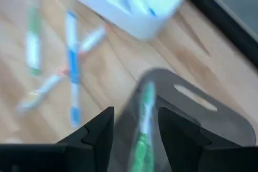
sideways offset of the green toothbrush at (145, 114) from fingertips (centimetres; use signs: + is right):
2.6
